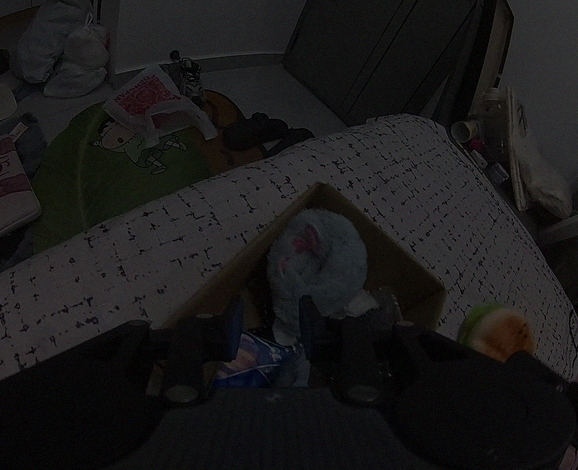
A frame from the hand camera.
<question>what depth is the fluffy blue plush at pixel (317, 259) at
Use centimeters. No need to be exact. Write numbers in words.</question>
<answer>Twenty-four centimetres</answer>
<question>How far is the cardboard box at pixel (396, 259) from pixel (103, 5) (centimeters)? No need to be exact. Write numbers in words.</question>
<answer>One hundred thirty-three centimetres</answer>
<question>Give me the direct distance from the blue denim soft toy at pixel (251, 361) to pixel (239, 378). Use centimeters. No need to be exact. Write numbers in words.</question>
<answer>Two centimetres</answer>
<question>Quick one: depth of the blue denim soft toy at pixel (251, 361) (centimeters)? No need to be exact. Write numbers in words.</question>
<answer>Twenty-two centimetres</answer>
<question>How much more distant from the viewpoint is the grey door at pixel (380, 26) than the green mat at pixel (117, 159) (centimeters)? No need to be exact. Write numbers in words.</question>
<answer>Twenty-three centimetres</answer>
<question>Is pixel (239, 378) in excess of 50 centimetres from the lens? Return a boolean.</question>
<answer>False</answer>
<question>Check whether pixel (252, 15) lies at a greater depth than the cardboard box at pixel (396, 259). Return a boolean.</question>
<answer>True</answer>
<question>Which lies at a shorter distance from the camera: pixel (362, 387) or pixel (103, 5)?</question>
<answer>Pixel (362, 387)</answer>
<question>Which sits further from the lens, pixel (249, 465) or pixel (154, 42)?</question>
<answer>Pixel (154, 42)</answer>
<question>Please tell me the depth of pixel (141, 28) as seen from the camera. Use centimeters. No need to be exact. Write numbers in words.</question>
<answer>Eighty-seven centimetres</answer>
